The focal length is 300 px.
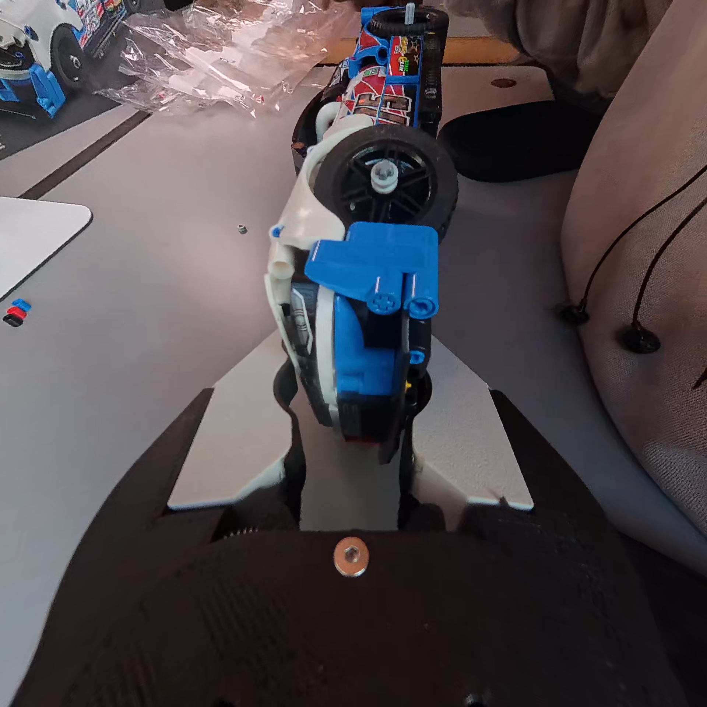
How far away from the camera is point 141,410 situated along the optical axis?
18.8cm

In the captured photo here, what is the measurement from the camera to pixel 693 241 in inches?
6.13

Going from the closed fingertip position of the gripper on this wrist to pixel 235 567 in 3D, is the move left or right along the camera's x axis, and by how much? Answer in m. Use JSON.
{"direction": "left", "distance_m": 0.019}

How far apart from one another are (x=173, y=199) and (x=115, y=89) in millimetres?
312

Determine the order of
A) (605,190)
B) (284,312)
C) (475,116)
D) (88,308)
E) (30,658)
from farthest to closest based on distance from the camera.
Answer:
(475,116), (88,308), (605,190), (30,658), (284,312)

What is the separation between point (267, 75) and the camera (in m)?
0.440

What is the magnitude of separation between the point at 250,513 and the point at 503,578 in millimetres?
50

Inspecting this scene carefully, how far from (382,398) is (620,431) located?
15.6 cm

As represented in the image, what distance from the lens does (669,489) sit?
5.67 inches

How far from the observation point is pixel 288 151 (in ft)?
1.201

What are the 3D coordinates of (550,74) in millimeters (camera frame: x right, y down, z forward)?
(306, -432, 460)

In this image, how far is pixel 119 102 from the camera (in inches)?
18.93

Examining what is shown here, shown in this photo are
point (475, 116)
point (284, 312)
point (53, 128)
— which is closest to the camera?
point (284, 312)

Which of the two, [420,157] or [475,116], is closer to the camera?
[420,157]

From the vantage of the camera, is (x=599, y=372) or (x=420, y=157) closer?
(x=420, y=157)

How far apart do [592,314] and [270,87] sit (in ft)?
1.686

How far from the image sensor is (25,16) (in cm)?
36.7

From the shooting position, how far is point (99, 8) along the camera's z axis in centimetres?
41.9

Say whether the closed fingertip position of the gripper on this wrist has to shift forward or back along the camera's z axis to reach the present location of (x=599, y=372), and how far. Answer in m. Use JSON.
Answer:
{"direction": "forward", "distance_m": 0.026}

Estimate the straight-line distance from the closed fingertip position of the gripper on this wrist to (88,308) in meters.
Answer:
0.232

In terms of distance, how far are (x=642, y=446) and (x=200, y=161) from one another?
48.7 centimetres

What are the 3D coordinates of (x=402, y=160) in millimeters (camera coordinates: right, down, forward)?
(15, -59, 91)

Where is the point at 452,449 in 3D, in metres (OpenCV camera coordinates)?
(0.024, 0.024, 0.074)

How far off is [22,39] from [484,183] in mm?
594

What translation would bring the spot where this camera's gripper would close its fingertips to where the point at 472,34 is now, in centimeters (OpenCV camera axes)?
(19.2, -49.9, 32.5)

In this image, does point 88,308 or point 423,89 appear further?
point 88,308

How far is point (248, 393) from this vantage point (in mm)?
90
